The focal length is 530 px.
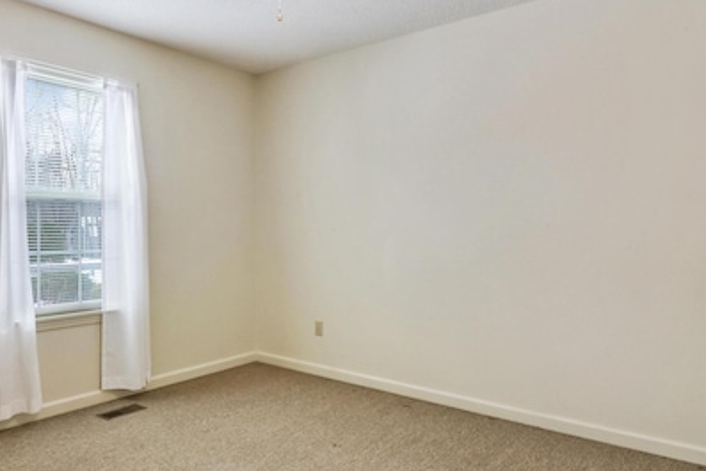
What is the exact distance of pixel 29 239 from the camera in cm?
297

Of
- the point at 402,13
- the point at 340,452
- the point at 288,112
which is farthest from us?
the point at 288,112

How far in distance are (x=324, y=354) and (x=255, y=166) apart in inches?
66.7

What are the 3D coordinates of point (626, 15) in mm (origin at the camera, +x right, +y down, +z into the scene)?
(1402, -1152, 3041)

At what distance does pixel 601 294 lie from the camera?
3095 millimetres

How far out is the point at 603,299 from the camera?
309cm

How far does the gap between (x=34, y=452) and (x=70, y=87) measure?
2.18 m

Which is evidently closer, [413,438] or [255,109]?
[413,438]

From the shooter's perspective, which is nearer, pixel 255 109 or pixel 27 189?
pixel 27 189

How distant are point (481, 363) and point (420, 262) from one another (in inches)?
29.4

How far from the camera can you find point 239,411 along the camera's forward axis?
3264 mm

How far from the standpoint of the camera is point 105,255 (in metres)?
3.34

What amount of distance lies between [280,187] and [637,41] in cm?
257

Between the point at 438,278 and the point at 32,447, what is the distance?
2.59m

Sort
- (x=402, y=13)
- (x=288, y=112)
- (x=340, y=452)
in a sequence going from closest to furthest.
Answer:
(x=340, y=452)
(x=402, y=13)
(x=288, y=112)

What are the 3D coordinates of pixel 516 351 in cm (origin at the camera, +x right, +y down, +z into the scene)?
(95, 69, 335)

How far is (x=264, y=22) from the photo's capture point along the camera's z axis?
3.37 m

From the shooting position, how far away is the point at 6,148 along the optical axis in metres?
2.76

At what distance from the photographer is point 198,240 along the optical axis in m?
4.05

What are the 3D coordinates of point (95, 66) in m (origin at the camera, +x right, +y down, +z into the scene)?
(-1.70, -1.11, 3.32)

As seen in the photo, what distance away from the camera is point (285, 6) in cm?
316

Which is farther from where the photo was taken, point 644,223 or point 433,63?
point 433,63

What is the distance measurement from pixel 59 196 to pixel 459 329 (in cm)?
267
